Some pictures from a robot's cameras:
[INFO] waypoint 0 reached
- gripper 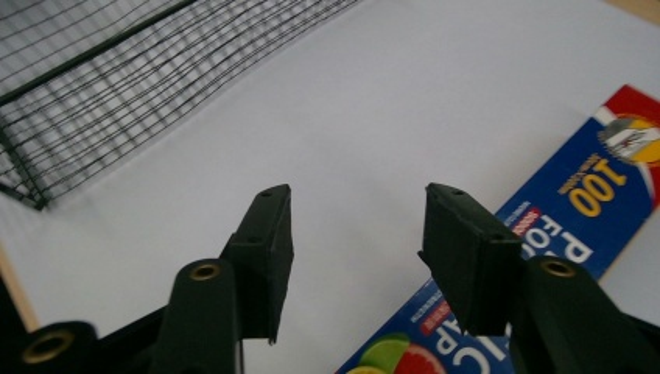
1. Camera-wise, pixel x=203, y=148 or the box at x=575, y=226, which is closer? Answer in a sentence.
In the comparison between pixel x=203, y=148 and the box at x=575, y=226, the closer to the camera is the box at x=575, y=226.
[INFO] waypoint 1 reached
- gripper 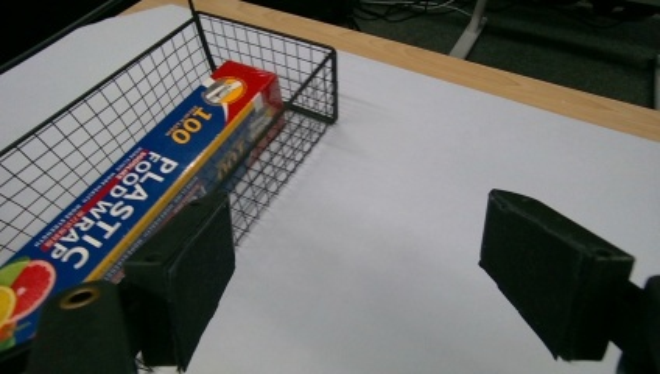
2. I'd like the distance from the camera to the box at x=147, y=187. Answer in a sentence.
From where the picture was taken, the box at x=147, y=187 is about 21.6 centimetres away.
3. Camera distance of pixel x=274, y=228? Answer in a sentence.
The distance between the camera and pixel x=274, y=228 comes out to 26.2 centimetres.
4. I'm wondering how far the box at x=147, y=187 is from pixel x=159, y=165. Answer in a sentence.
Measured in 3D, the distance from pixel x=159, y=165 to the box at x=147, y=187 is 1.8 centimetres.
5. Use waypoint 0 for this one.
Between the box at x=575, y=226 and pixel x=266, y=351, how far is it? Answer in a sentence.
The box at x=575, y=226 lies at a distance from pixel x=266, y=351 of about 17.3 centimetres.
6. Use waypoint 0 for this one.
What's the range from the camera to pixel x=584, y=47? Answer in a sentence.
Pixel x=584, y=47 is at a depth of 29.0 centimetres.
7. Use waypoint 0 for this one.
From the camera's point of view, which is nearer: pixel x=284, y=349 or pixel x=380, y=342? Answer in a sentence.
Of pixel x=284, y=349 and pixel x=380, y=342, the camera is closer to pixel x=380, y=342.
